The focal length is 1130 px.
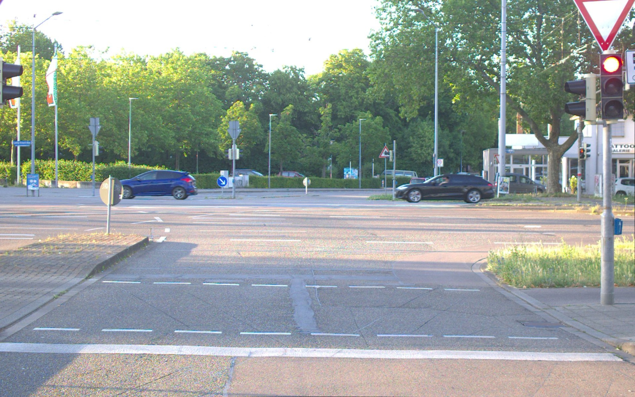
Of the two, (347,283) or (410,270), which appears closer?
(347,283)

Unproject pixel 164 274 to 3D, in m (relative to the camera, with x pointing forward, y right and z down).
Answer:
(17.21, -2.29, 1.21)

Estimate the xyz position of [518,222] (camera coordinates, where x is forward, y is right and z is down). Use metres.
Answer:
(32.48, 5.82, 0.81)

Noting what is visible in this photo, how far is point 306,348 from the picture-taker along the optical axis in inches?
417

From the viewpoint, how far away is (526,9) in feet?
215

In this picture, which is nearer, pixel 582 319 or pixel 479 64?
pixel 582 319

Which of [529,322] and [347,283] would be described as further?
[347,283]

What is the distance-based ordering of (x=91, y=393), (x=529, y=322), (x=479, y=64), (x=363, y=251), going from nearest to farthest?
(x=91, y=393)
(x=529, y=322)
(x=363, y=251)
(x=479, y=64)

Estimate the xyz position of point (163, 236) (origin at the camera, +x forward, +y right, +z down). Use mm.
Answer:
(26016, -3490, 954)

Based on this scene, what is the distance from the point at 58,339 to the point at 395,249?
13.5 meters

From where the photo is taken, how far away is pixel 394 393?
333 inches

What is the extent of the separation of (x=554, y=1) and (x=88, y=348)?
56.7 m

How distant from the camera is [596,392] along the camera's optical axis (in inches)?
338

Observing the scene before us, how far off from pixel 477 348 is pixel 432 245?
1427 cm

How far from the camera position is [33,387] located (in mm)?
8326

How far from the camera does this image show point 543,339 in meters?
11.6

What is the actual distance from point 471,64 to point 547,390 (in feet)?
185

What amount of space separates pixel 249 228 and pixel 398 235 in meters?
3.83

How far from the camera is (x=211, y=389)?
27.4ft

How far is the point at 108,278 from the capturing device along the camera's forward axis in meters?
16.5

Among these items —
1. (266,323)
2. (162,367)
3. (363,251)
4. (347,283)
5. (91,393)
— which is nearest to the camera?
(91,393)

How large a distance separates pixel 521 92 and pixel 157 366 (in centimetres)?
6725

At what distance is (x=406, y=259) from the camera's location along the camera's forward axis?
21.3 meters
